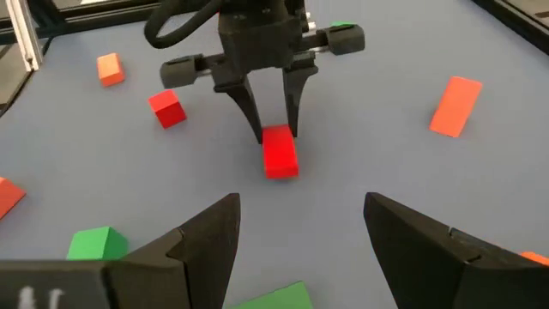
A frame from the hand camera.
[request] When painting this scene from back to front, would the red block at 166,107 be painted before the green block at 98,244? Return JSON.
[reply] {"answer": "yes"}
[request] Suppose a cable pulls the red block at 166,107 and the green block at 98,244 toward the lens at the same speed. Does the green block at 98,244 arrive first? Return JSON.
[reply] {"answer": "yes"}
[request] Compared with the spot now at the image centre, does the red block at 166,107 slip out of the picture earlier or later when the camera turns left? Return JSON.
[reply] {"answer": "later"}
